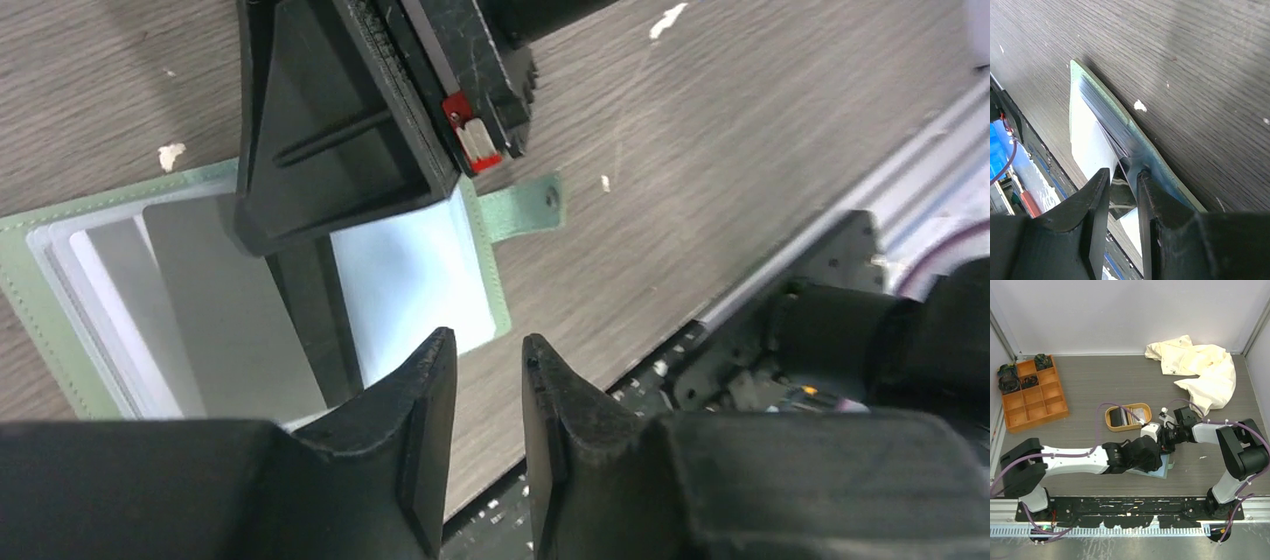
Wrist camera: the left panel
Q1. Compare the depth of the black base rail at 747,339 and the spot at 244,345; which is closer to the camera?
A1. The spot at 244,345.

Q2. Compare the depth of the card holder at 521,204 and the black card at 313,324; which is closer to the camera?
A2. The black card.

Q3. Compare the depth of the light blue card at 408,280 and the spot at 838,264; which is closer to the camera?
A3. The light blue card at 408,280.

Q4. Compare the depth of the spot at 506,138 and the spot at 405,299; which is closer to the camera?
A4. The spot at 506,138.

